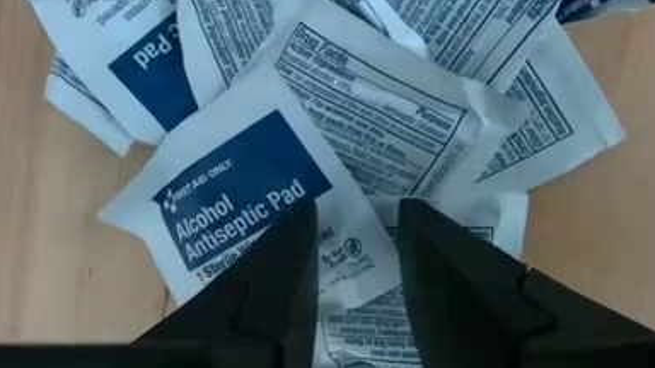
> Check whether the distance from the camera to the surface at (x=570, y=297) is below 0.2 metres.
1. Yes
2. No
1
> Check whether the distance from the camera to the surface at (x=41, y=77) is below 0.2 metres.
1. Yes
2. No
1
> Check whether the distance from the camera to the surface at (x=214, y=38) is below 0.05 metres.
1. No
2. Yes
1
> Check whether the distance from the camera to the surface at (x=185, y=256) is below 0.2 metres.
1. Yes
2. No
1
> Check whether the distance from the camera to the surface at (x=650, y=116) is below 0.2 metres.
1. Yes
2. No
1
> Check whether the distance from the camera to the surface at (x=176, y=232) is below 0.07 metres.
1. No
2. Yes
1
